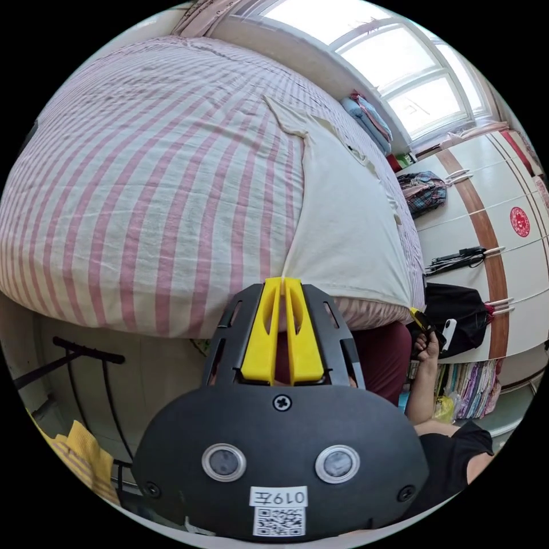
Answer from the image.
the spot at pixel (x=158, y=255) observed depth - 17 cm
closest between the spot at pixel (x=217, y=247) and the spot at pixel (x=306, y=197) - the spot at pixel (x=217, y=247)
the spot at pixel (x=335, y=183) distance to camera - 44 cm
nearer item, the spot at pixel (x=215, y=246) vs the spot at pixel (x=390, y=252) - the spot at pixel (x=215, y=246)
